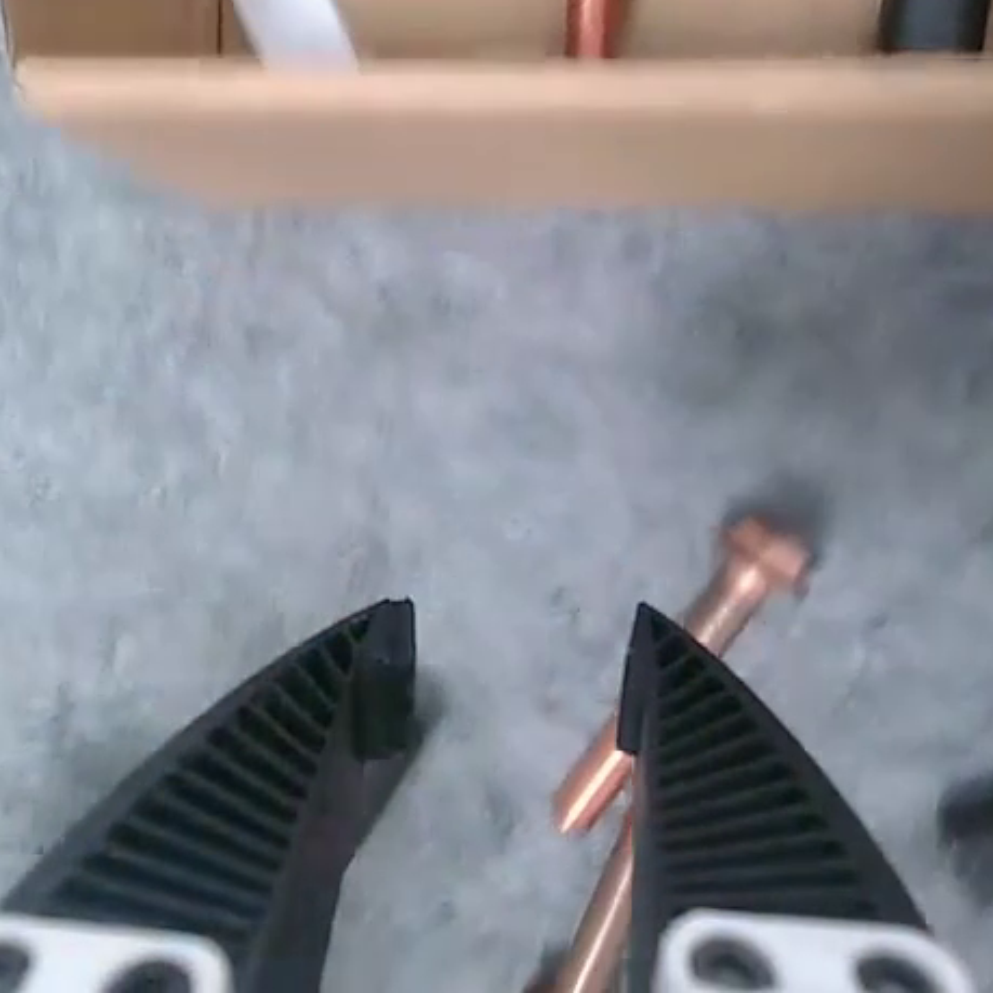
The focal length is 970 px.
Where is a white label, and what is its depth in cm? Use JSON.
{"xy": [286, 9], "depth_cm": 19.6}
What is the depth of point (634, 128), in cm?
13.2
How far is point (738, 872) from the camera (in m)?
0.085
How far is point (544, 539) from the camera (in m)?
0.198
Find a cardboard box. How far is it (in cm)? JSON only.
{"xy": [751, 96], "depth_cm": 12.2}
